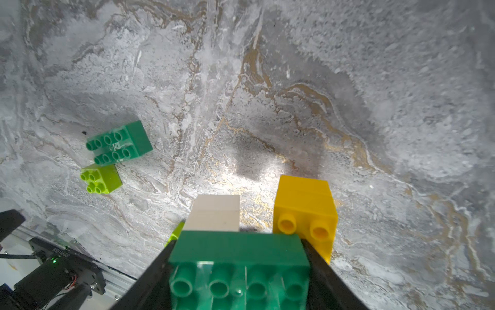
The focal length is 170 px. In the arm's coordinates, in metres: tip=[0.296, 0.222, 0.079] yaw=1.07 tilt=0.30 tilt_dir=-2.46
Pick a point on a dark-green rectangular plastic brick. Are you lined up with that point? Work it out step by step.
Dark-green rectangular plastic brick: at (238, 270)
Spot straight below the gripper: (241, 250)
Gap right in the image ≈ 0.004 m
Gap up in the image ≈ 0.011 m, ignoring height (the point only appears below the landing spot because of the viewpoint)
Image right, in the arm's axes = (cos(yaw), sin(yaw)) = (cos(1.07), sin(1.07)) = (0.480, 0.877)
Image up, in the arm's axes = (-sin(yaw), cos(yaw)) = (-0.877, 0.480)
Move = gap right · image right + gap up · image up = 0.004 · (0.480, 0.877) + 0.011 · (-0.877, 0.480) = (-0.008, 0.009) m
Target = tip + move = (0.296, 0.222) + (-0.008, 0.009) = (0.288, 0.231) m
Length of the move = √((-0.008)² + 0.009²) = 0.012 m
Lined up (within 0.02 m)? 0.012 < 0.02, so yes
